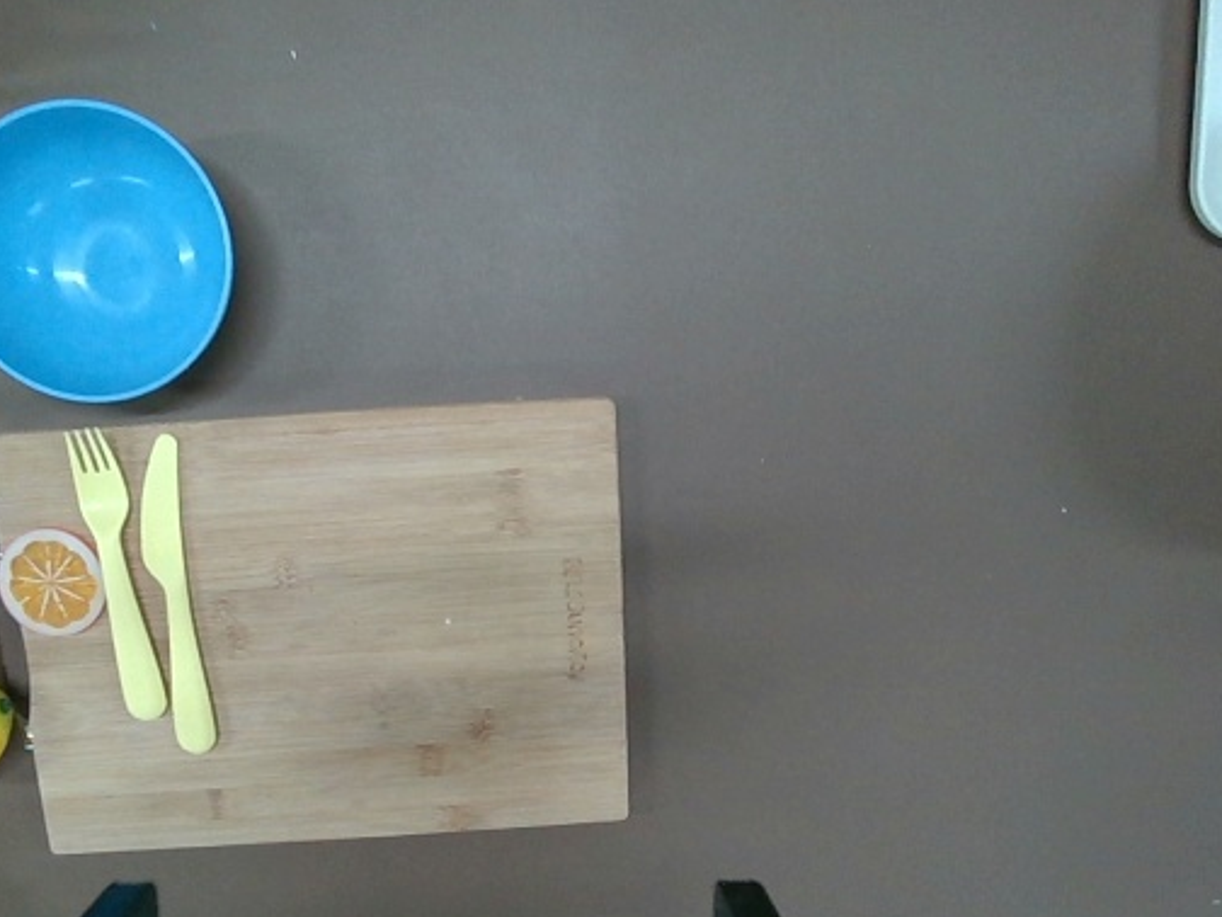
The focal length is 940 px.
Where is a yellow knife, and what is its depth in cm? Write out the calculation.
Pixel: (158, 505)
Edges: (153, 448), (195, 754)
Size in the image = √((195 − 153)² + (754 − 448)²) = 309 px
Physical size ≈ 16.8 cm
Distance = focal length × physical size ÷ size in the image = 940 × 16.8 ÷ 309 = 51.1 cm
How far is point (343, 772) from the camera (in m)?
0.526
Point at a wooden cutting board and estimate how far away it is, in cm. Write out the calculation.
Pixel: (406, 571)
Edges: (25, 643), (620, 609)
Size in the image = √((620 − 25)² + (643 − 609)²) = 596 px
Physical size ≈ 32.3 cm
Distance = focal length × physical size ÷ size in the image = 940 × 32.3 ÷ 596 = 50.9 cm
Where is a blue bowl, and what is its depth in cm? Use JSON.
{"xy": [83, 243], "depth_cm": 46.3}
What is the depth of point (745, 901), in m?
0.138
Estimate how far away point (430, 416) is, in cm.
49.0
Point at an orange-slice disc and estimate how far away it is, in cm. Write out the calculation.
Pixel: (49, 573)
Edges: (50, 530), (50, 634)
Size in the image = 634 − 530 = 104 px
Physical size ≈ 5.6 cm
Distance = focal length × physical size ÷ size in the image = 940 × 5.6 ÷ 104 = 50.6 cm
